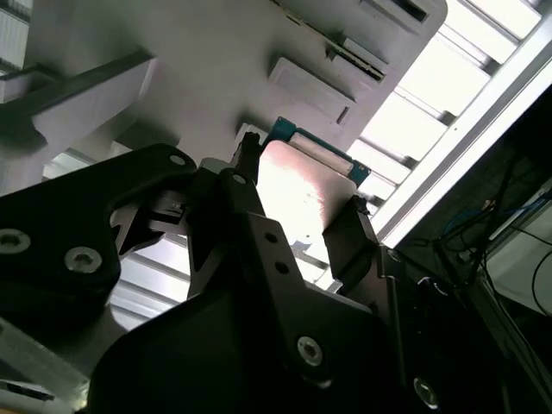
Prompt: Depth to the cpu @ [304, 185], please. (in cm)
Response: 14.6

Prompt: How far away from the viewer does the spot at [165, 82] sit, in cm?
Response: 22.6

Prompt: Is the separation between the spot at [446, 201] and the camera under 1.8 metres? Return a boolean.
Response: true

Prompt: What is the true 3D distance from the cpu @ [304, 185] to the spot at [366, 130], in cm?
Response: 12.1

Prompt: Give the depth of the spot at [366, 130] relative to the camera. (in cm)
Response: 24.6

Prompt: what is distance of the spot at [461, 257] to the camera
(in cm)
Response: 129.6

